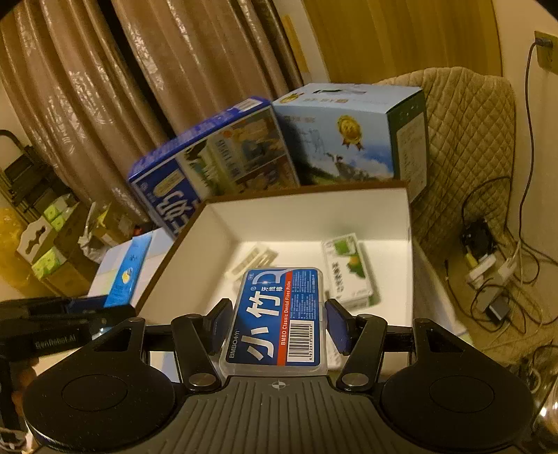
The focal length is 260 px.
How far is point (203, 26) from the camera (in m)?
0.939
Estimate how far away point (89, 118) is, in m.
1.198
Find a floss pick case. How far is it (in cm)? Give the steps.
Location: (279, 320)
Endpoints: (232, 322), (322, 322)
Span in pixels = 322 - 232 = 90 px
True span ≈ 4.4 cm
Depth = focal length * true span / span in pixels = 260 * 4.4 / 90 = 12.7 cm
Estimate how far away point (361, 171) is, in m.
0.403
